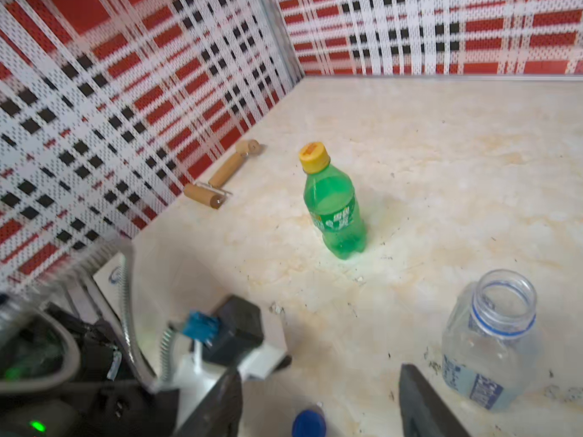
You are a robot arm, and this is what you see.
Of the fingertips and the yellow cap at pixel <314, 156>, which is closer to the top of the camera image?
The yellow cap at pixel <314, 156> is nearer the top of the camera image than the fingertips.
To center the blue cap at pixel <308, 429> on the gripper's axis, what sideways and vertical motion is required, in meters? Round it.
It's 0.01 meters left and 0.21 meters down in the gripper's frame.
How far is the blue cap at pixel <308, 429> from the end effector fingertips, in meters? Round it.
I'd put it at 0.24 meters.
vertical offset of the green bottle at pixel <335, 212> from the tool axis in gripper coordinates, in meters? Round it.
Shift 0.05 meters down.
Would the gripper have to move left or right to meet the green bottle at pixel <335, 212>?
Hmm, right.
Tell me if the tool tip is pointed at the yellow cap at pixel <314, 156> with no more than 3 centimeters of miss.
yep
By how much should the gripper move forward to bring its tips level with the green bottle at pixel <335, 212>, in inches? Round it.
9 inches more.
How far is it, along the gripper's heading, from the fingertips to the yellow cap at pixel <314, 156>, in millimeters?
234 millimeters ahead.
